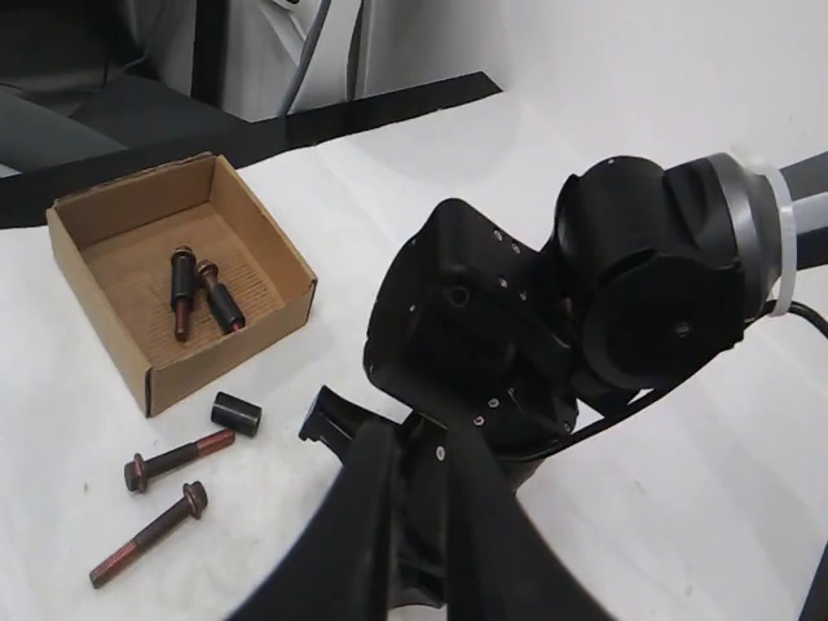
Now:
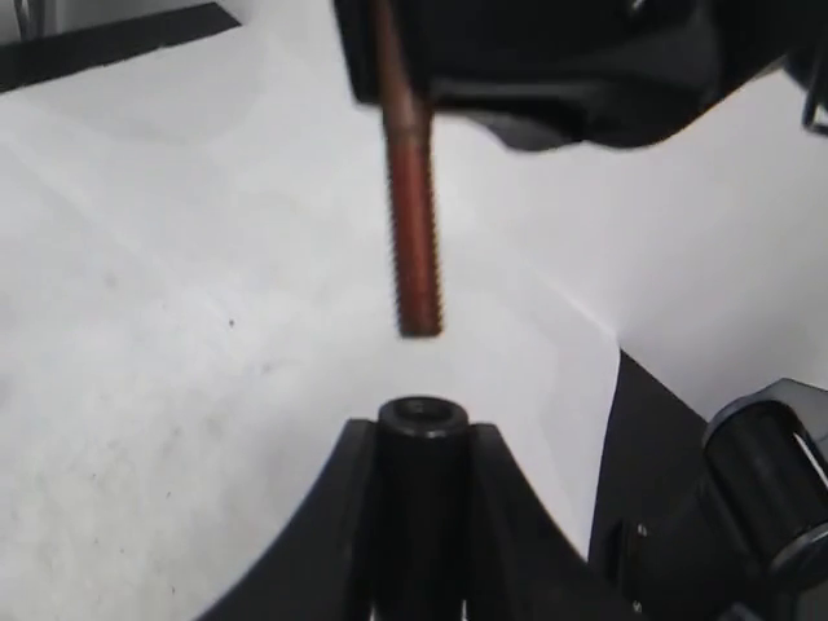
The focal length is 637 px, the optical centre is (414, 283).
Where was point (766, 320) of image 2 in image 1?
out of view
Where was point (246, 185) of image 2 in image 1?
[492, 219]
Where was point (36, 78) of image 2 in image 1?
[354, 130]
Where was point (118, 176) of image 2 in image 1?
[400, 204]
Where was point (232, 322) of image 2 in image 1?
hidden
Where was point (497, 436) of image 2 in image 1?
on the gripper
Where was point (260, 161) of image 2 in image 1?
[506, 201]
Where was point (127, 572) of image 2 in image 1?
hidden
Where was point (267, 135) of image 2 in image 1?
[514, 180]
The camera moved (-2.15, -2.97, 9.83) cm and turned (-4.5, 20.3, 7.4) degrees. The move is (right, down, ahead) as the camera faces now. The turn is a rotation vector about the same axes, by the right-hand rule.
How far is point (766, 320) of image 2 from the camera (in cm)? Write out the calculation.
Same point in image 1: out of view, so can't triangulate
Estimated depth: about 57.9 cm
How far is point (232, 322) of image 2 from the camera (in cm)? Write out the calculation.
Same point in image 1: hidden, so can't triangulate
Estimated depth: about 43.5 cm
